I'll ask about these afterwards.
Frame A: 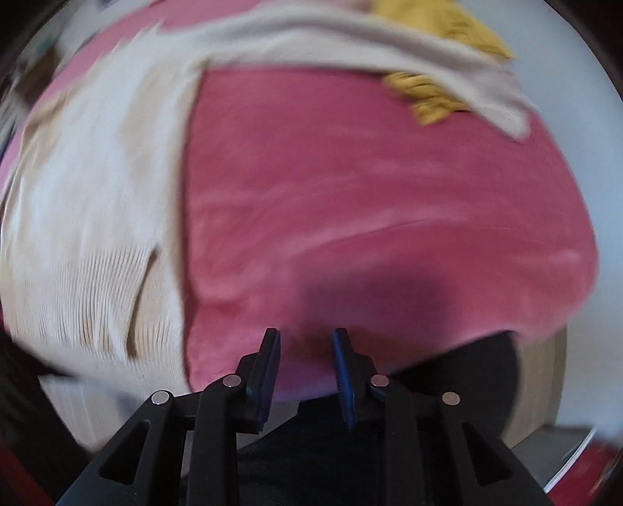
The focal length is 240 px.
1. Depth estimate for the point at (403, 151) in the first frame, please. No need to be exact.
approximately 6 inches
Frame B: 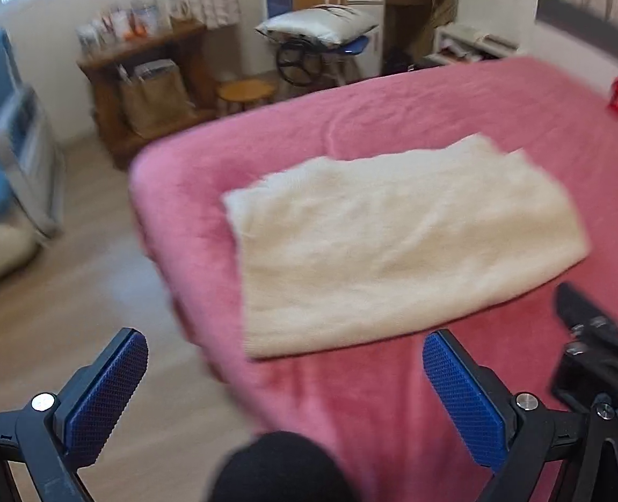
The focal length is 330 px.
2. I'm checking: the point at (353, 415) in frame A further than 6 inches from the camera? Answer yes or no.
no
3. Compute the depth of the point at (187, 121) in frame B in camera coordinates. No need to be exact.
approximately 51 inches
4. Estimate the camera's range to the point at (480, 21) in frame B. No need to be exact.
approximately 58 inches
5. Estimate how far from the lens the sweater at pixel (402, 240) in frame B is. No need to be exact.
approximately 14 inches
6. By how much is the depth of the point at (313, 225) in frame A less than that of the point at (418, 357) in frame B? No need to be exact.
6 inches
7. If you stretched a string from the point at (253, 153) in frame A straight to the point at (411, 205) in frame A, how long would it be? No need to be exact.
approximately 5 inches
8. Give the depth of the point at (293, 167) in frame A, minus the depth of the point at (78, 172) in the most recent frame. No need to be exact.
-47 inches
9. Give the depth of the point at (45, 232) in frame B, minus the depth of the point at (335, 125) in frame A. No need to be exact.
32 inches
